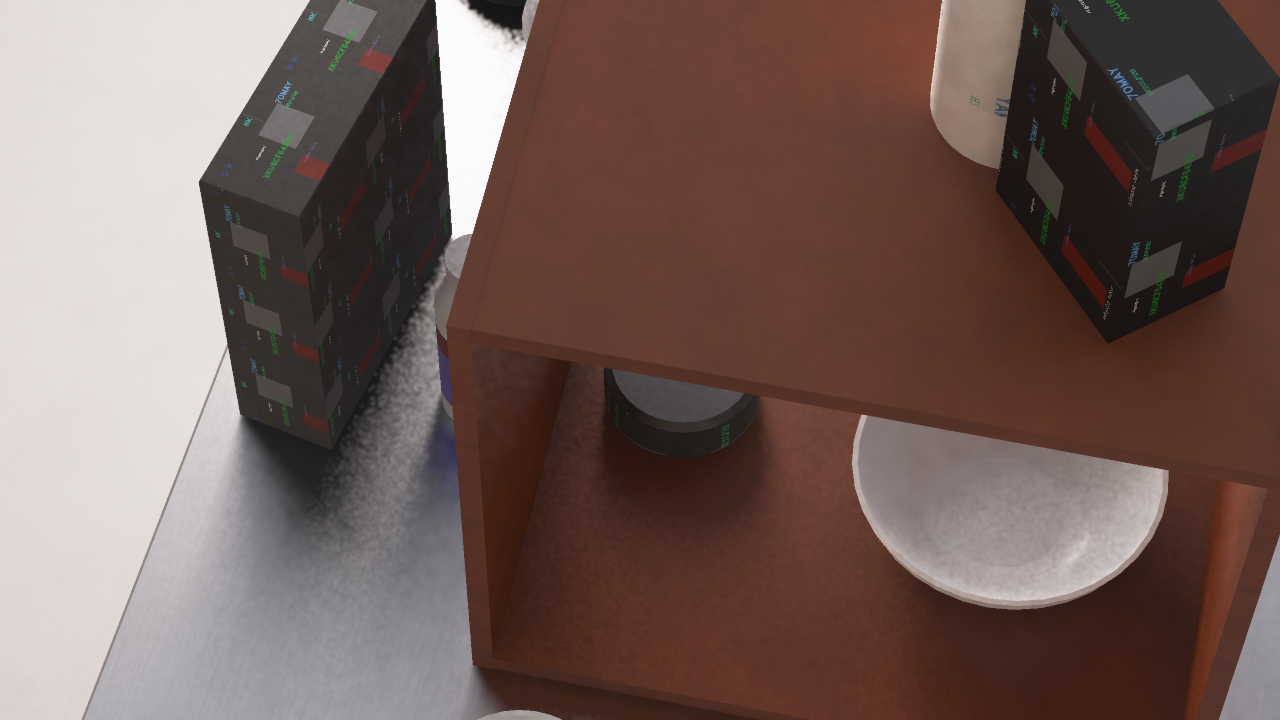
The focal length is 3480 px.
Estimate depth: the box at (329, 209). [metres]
1.75 m.

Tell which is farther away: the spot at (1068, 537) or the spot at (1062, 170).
The spot at (1068, 537).

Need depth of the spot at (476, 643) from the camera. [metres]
1.81 m.

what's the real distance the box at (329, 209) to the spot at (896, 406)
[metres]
0.36 m.

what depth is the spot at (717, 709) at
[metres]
1.81 m.

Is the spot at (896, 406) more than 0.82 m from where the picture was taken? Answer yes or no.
Yes.

